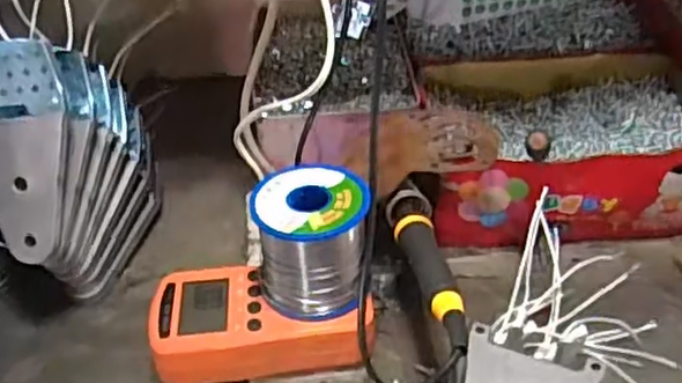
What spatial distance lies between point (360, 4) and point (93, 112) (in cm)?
28.5

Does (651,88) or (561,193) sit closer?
(561,193)

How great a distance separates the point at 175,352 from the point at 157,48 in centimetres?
41.6

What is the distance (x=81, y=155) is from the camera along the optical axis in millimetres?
496

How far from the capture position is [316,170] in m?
0.445

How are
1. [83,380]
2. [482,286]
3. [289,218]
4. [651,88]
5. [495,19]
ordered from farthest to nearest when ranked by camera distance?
[495,19]
[651,88]
[482,286]
[83,380]
[289,218]

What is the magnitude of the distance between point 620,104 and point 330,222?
0.334 metres

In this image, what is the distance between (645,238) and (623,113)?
107mm

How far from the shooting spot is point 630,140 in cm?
59.0

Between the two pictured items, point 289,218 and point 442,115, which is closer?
point 289,218

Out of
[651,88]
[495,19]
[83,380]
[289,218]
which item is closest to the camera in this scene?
[289,218]

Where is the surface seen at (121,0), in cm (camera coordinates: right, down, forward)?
(-21.4, -18.6, 73.9)

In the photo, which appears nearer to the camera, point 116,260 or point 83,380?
point 83,380

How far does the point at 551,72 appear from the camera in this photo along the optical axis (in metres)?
0.637

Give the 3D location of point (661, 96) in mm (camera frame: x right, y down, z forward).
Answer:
(260, -77, 620)

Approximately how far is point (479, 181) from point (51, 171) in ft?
0.938

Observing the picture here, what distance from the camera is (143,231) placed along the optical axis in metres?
0.597

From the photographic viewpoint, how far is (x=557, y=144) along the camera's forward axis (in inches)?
23.76

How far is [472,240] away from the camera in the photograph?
56.9 cm

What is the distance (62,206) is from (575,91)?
0.422 meters

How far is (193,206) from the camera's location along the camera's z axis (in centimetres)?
63.2

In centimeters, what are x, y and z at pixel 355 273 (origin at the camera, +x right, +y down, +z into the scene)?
(0.8, 4.7, 43.6)

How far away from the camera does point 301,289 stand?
1.453ft
